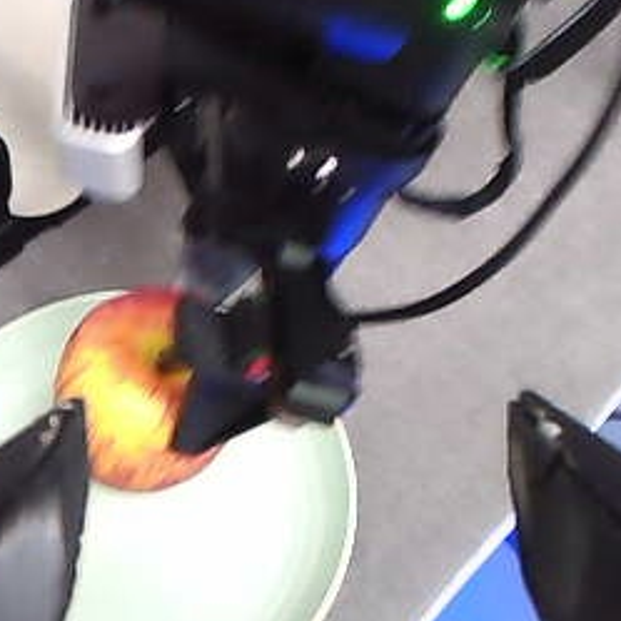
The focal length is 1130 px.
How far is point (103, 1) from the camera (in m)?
0.304
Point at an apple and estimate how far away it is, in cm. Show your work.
Pixel: (118, 367)
Edges: (106, 302), (155, 490)
Size in the image = sqrt((155 - 106)^2 + (490 - 302)^2) = 194 px
True size ≈ 8.4 cm
Depth = focal length * true size / size in the image = 1130 * 8.4 / 194 = 48.9 cm
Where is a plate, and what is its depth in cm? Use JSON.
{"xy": [208, 577], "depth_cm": 49.5}
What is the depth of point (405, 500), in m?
0.531
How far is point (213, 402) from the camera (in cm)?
39.7
